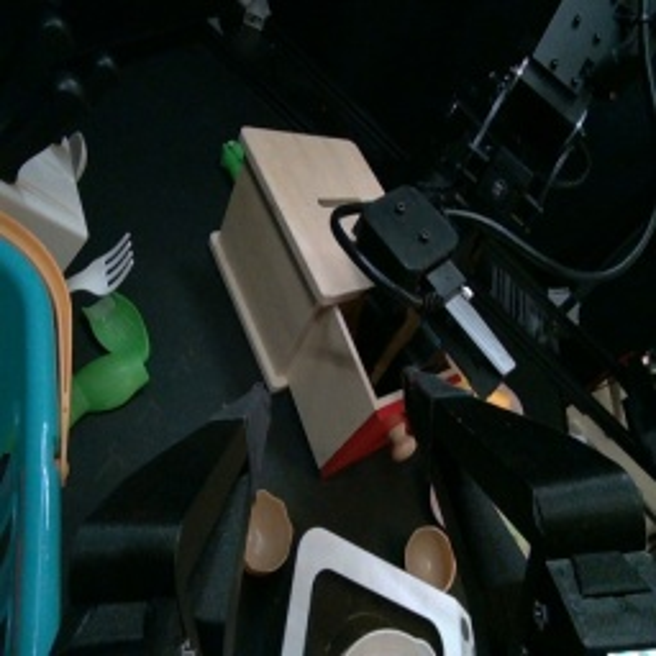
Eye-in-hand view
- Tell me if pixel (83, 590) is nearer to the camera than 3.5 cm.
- No.
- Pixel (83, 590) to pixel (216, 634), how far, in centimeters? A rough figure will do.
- 4 cm.
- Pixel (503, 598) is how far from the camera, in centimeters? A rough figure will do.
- 10 cm.
